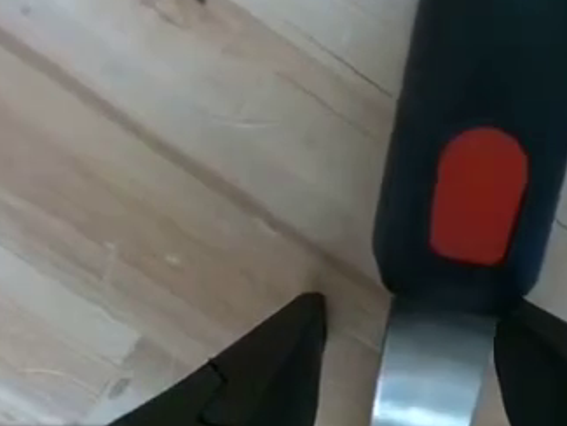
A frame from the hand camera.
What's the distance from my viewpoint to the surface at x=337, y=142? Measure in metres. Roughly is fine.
0.09 metres
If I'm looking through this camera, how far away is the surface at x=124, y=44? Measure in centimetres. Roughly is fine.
9 centimetres
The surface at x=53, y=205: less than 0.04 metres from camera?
Nope
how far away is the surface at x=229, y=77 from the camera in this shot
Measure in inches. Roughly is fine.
3 inches
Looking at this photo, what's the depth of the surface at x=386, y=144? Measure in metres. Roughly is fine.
0.09 metres
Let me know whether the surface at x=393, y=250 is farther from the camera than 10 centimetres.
Nope
